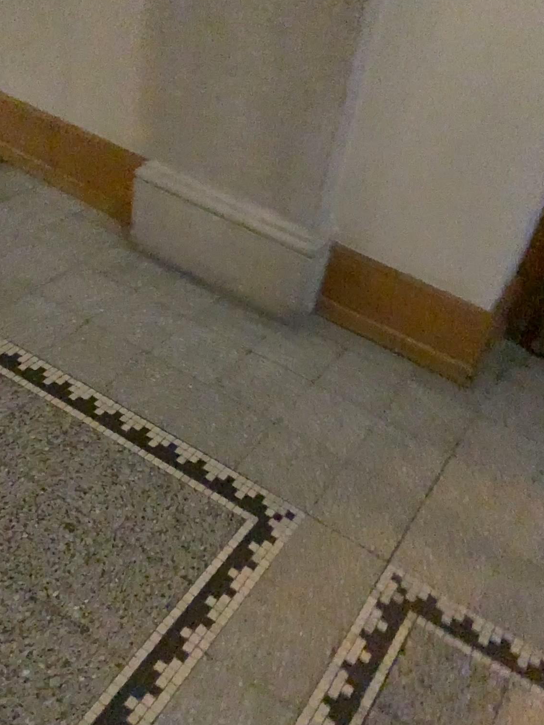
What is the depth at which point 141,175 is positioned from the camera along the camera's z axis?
2.27 meters

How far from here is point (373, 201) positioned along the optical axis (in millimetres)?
2068

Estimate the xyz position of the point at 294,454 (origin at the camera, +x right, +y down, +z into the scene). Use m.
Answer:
(0.05, 0.22, 1.84)

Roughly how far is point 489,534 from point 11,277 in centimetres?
146

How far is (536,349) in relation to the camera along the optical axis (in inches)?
90.6

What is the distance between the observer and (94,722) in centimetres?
128

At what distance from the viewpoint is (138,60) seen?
2.18 metres

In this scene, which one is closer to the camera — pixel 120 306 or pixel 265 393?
pixel 265 393

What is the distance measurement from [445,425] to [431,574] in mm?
490

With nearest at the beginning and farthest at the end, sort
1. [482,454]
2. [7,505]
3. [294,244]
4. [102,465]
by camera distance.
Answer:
[7,505] → [102,465] → [482,454] → [294,244]

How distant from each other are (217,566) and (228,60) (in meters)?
1.25

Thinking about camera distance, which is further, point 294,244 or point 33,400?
point 294,244

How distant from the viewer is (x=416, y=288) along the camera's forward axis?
2.12 metres

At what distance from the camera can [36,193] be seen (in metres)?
2.56

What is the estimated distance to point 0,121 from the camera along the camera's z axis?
2575 millimetres

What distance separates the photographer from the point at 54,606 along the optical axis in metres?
1.43

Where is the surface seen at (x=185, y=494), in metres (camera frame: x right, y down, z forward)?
(-0.19, 0.29, 1.69)

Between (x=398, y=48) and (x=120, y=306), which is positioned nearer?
(x=398, y=48)

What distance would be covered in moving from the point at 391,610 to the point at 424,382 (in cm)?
77

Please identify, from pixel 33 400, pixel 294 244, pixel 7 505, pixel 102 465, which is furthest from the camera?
pixel 294 244

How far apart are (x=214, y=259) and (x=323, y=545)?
95 centimetres

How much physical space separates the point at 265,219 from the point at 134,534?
3.10 feet

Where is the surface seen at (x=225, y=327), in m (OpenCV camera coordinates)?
(-0.13, -0.10, 2.18)
